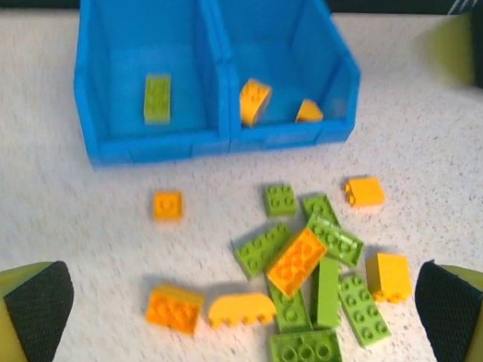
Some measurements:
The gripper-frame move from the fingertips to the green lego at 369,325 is 12 cm to the right, 24 cm down and 17 cm forward.
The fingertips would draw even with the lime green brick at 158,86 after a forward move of 39 cm.
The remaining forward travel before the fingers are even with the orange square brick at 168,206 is 26 cm.
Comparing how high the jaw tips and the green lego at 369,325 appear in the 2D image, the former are higher.
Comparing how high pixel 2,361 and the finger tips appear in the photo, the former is lower.
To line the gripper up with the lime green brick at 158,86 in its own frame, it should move 11 cm to the left and 7 cm down.
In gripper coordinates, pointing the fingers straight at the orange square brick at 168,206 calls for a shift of 8 cm to the left and 16 cm down.
